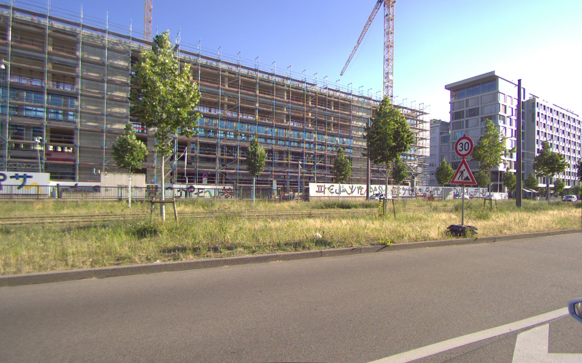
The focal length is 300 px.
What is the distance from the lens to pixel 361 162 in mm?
62996

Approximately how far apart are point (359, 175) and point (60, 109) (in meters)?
48.4

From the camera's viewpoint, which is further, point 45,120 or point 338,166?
point 45,120

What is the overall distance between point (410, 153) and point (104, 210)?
69522mm

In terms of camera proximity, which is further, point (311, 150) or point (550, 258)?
point (311, 150)

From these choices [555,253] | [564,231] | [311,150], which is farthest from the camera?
[311,150]

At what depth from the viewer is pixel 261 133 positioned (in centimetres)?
4926

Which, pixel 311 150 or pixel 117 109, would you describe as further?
pixel 311 150

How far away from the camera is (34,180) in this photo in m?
29.0

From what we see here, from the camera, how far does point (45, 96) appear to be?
34.9 metres

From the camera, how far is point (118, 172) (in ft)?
111

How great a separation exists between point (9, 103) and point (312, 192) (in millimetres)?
38534

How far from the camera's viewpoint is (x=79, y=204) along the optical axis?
19577mm

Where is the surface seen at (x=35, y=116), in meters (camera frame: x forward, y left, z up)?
(33.16, 28.58, 7.15)

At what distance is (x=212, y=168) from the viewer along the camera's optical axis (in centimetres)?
4435

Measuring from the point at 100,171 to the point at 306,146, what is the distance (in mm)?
31297

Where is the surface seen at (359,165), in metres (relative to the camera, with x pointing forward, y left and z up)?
(60.44, -13.47, 3.46)

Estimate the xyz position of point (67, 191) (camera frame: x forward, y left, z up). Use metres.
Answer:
(31.24, 23.63, -0.74)

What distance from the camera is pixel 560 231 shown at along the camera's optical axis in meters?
10.6

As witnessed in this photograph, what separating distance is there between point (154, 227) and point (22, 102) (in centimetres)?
3659

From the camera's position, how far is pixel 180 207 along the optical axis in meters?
20.3

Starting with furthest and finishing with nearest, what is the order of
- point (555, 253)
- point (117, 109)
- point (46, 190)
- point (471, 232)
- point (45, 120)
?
1. point (117, 109)
2. point (45, 120)
3. point (46, 190)
4. point (471, 232)
5. point (555, 253)

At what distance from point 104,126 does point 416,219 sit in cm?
3989
